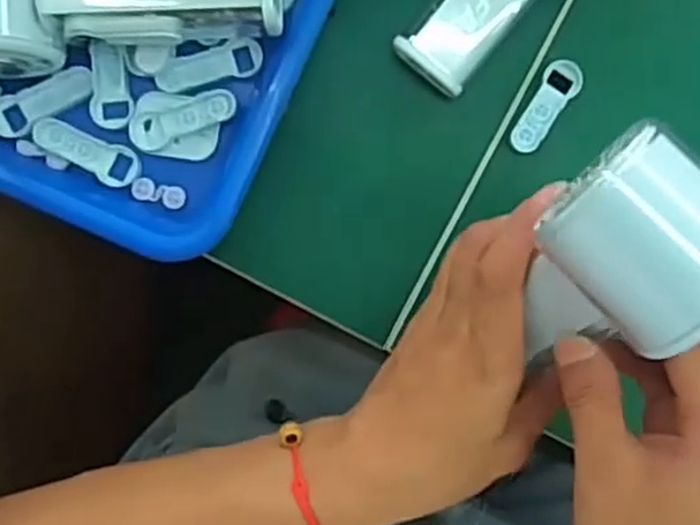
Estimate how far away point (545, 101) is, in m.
0.407
